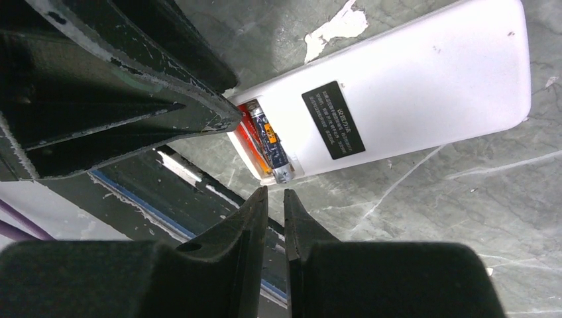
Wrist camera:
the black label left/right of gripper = right
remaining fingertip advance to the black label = 1.9 centimeters
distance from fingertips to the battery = 2.2 centimeters
